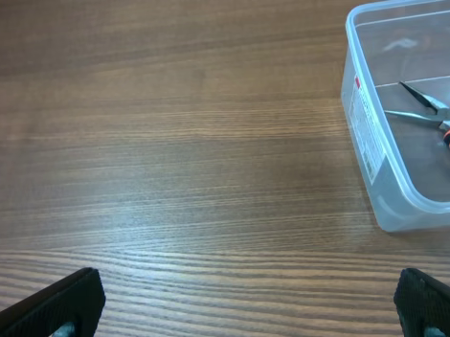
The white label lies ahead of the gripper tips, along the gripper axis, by 6.8 in.
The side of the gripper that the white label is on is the right.
